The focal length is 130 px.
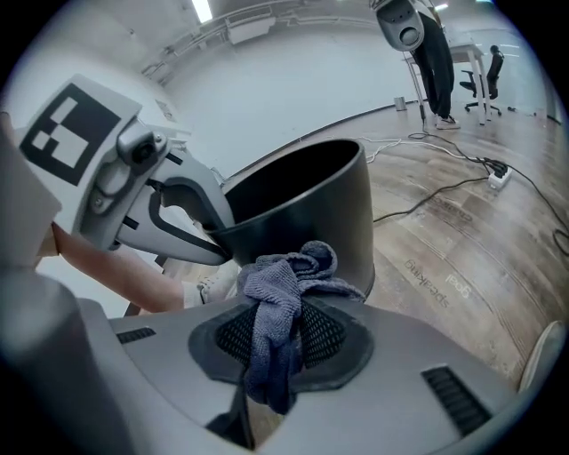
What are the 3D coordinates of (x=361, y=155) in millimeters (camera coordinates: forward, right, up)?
(91, 62, 55)

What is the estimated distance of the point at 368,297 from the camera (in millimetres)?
211

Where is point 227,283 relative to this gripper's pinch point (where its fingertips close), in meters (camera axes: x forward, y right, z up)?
(0.246, -0.155, -0.118)

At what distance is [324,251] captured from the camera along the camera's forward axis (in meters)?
0.101

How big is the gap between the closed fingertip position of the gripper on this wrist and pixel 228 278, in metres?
0.320

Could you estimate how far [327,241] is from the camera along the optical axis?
9.8 centimetres

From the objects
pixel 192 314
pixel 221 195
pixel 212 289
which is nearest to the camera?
pixel 192 314

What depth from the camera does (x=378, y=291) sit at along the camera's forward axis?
209 mm

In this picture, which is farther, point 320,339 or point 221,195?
point 221,195

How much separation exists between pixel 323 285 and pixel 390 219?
34.9cm

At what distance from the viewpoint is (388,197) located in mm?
368

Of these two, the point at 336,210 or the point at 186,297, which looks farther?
the point at 186,297

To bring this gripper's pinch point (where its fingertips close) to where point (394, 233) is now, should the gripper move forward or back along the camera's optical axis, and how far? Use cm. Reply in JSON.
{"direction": "forward", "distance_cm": 16.9}

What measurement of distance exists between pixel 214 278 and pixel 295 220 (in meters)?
0.353

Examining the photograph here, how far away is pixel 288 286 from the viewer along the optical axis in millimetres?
87

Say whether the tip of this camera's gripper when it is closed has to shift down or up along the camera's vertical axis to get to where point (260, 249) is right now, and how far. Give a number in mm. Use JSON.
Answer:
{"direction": "up", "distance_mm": 35}

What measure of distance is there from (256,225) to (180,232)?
8.0 cm

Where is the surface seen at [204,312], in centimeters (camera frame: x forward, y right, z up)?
(6.2, -4.5, -5.0)

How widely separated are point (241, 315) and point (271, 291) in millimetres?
24

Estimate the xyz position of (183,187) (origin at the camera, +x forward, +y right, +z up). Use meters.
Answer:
(0.107, -0.093, 0.035)

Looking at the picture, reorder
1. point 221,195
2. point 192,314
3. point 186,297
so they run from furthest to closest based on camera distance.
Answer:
point 186,297, point 221,195, point 192,314

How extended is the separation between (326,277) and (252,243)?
0.063 meters

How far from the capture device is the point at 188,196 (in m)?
0.121

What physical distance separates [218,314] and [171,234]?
7.9cm

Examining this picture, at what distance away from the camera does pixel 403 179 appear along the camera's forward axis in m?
0.393

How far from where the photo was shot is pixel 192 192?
114 millimetres

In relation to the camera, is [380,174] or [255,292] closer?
[255,292]
